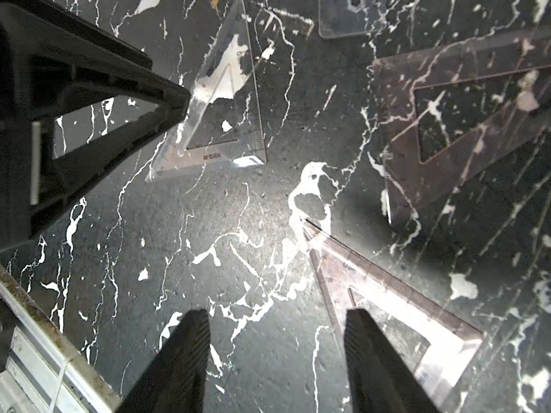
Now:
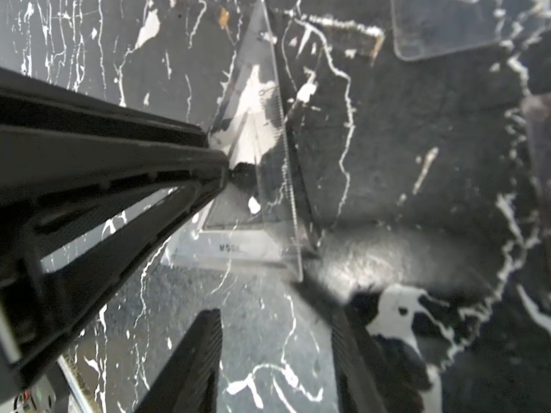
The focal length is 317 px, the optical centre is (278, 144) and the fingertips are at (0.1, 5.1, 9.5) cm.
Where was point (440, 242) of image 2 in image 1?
[334, 135]
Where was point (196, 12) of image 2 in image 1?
out of view
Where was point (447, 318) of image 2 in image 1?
[335, 175]
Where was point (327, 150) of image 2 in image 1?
[277, 88]
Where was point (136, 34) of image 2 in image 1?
[136, 3]
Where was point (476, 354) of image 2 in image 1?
[348, 191]
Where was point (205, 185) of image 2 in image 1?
[173, 110]
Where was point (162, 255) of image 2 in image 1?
[147, 173]
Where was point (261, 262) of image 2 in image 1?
[228, 163]
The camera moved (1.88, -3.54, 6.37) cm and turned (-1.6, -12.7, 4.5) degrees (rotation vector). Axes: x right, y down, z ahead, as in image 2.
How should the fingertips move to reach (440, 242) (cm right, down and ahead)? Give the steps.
Same point in image 1: (334, 135)
Lens distortion: small
With the camera's turn undone = (334, 135) rotated by (1.6, 12.7, -4.5) degrees = (409, 118)
Parallax in y = 118 - 242 = -124 px
Pixels from centre = 118 - 144 = -26 px
Depth = (focal length * move down - pixels from centre * move ahead) / parallax = (317 * (-3.54) - (-26) * 6.37) / (-124) = (-1122.18 - (-165.62)) / (-124) = -956.56 / (-124) = 7.7 cm
Right of the camera ~ 3.9 cm
Down from the camera ~ 2.2 cm
Offset = (right, down, depth) - fingertips = (3.9, 2.2, 7.7) - (0.1, 5.1, 9.5) = (3.8, -2.9, -1.8) cm
Is that point where the fingertips would close? no
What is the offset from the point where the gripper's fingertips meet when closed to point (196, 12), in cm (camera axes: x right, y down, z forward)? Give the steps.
Same point in image 1: out of view, so can't triangulate
Estimated depth ~ 13.1 cm
Right of the camera ~ -3.4 cm
Down from the camera ~ -5.1 cm
Offset = (right, down, depth) - fingertips = (-3.4, -5.1, 13.1) - (0.1, 5.1, 9.5) = (-3.5, -10.2, 3.6) cm
Is that point where the fingertips would close? no
